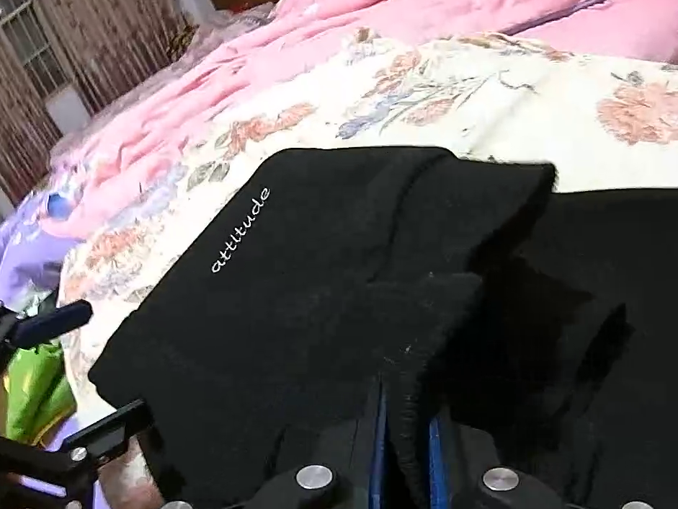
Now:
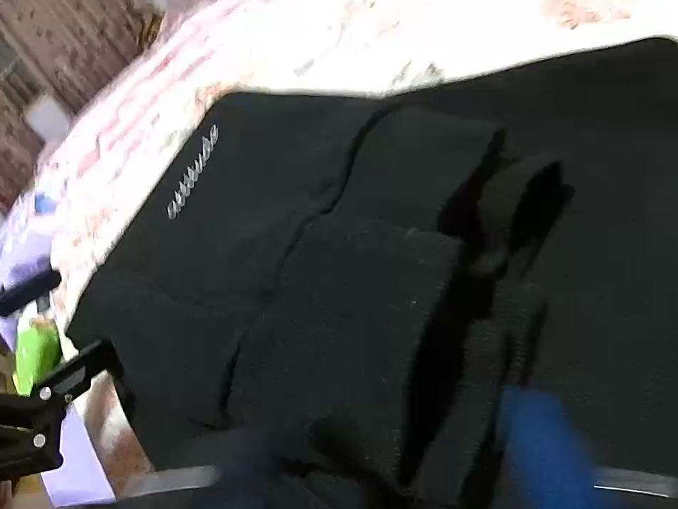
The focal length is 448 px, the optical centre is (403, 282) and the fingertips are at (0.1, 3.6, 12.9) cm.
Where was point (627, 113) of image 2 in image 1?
out of view
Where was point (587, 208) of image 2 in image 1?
[646, 351]
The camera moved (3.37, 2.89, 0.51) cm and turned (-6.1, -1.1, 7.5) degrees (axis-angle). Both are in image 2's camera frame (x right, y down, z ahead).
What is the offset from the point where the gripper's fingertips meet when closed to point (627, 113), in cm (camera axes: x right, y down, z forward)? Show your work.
In image 1: out of view, so can't triangulate
Depth ~ 17.9 cm
Right of the camera ~ 10.4 cm
Down from the camera ~ -7.9 cm
Offset = (right, down, depth) - fingertips = (10.4, -7.9, 17.9) - (0.1, 3.6, 12.9) = (10.3, -11.5, 5.0) cm
Between the fingers? no
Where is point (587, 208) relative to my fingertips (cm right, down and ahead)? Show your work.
In image 1: (646, 351)
Lens distortion: too large to triangulate
Depth ~ 16.3 cm
Right of the camera ~ 7.2 cm
Down from the camera ~ -2.9 cm
Offset = (right, down, depth) - fingertips = (7.2, -2.9, 16.3) - (0.1, 3.6, 12.9) = (7.1, -6.5, 3.4) cm
Between the fingers? no
